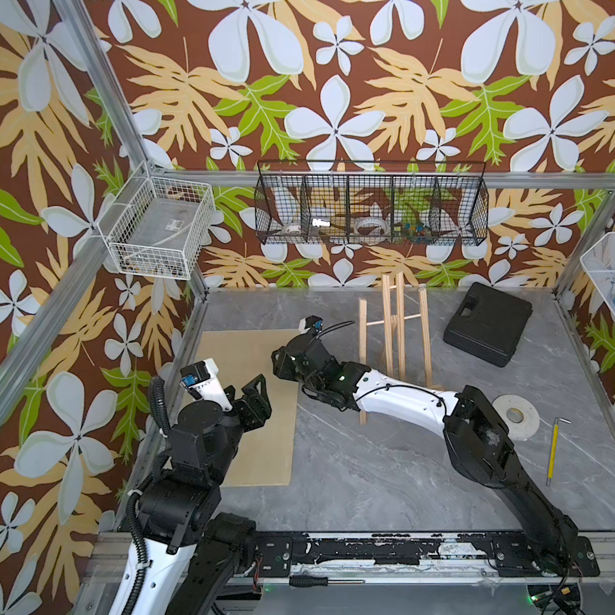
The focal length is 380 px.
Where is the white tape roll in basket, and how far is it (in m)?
(371, 225), 1.000 m
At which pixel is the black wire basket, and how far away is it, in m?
(350, 201), 0.985 m
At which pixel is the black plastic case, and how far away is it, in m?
(495, 319), 1.103 m
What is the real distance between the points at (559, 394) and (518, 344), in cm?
17.4
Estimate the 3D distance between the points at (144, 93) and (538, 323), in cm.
117.8
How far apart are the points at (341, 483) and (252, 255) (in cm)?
71.7
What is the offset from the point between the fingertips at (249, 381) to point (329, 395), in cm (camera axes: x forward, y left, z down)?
-2.1, -15.1, 2.2
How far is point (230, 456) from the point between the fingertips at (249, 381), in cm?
17.2
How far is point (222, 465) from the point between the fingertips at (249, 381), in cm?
19.4
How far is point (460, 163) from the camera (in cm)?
93.5
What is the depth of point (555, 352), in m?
1.078
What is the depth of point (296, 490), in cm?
84.4
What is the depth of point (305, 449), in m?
0.901
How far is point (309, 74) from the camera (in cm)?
78.1
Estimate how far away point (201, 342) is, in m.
1.093
